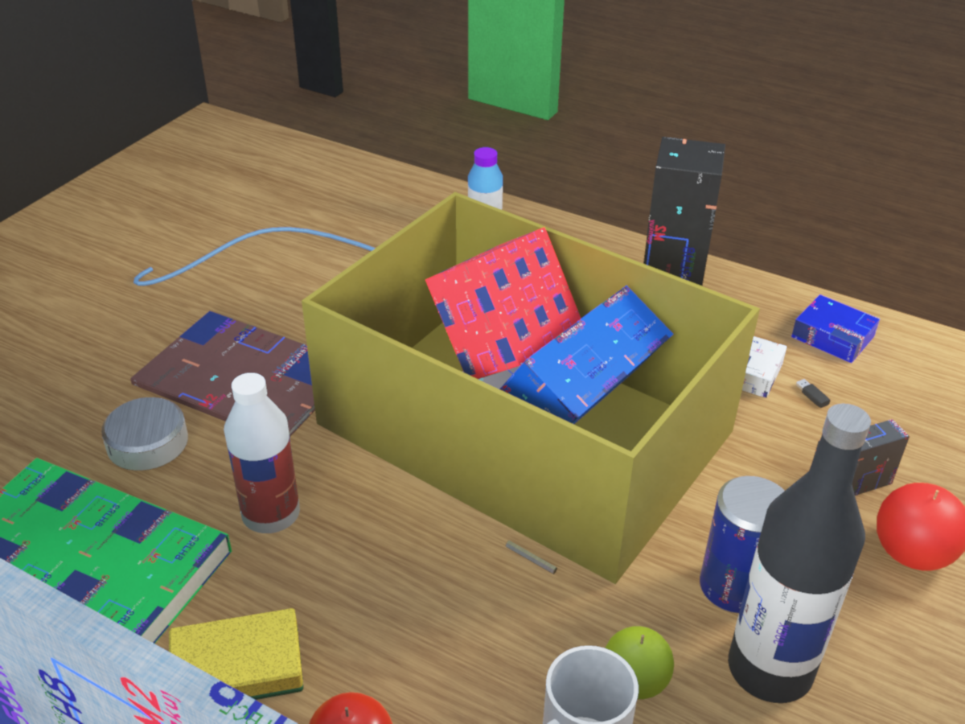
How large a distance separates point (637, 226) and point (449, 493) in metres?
2.062

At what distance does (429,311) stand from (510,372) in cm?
19.4

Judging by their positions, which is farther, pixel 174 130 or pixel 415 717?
pixel 174 130

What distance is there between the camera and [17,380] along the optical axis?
4.054ft

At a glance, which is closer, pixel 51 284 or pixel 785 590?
pixel 785 590

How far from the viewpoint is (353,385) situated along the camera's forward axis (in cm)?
110.3

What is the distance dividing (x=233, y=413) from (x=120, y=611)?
202mm

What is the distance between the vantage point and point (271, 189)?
156.6 centimetres

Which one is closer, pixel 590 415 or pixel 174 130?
pixel 590 415

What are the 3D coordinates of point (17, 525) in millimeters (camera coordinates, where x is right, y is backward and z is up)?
(-449, -1034, -158)

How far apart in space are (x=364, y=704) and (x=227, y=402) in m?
0.456

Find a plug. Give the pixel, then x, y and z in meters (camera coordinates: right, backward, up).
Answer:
[813,393], at (0.377, -1.218, -0.036)

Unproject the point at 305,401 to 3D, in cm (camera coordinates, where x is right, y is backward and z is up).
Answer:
(-19.9, -120.0, -4.4)

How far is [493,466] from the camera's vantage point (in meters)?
1.035

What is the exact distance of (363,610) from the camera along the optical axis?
0.994m

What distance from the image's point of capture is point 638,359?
108.3 centimetres

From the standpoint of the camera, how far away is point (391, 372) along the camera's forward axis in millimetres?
1051

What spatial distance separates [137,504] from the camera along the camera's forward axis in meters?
1.056
